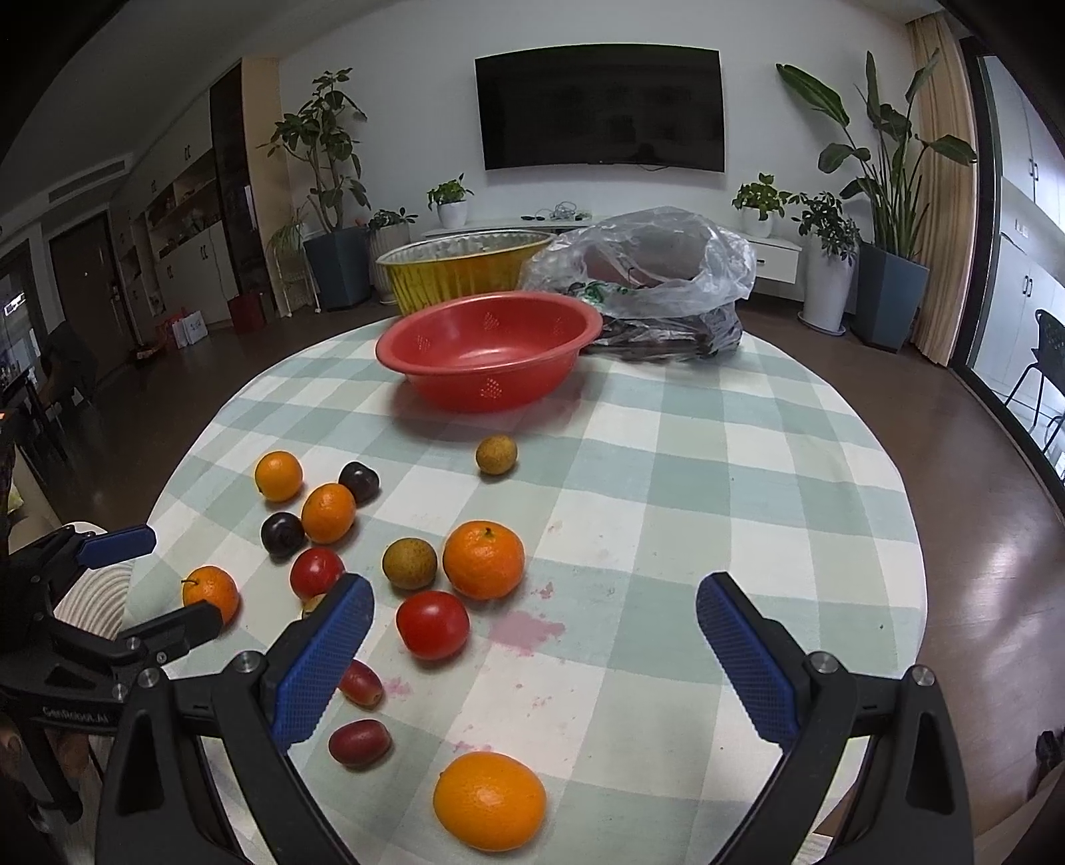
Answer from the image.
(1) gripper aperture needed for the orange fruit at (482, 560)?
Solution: That'd be about 3.9 centimetres.
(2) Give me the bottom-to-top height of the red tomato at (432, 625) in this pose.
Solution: It's 2.8 centimetres tall.
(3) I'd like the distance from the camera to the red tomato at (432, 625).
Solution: Roughly 15.9 centimetres from the viewpoint.
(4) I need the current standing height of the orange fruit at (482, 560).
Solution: It stands 3.2 centimetres high.
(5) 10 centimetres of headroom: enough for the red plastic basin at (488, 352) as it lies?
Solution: yes
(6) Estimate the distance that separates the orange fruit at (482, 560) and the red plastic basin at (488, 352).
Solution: 28.8 centimetres
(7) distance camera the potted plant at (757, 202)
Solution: Looks like 148.2 centimetres.
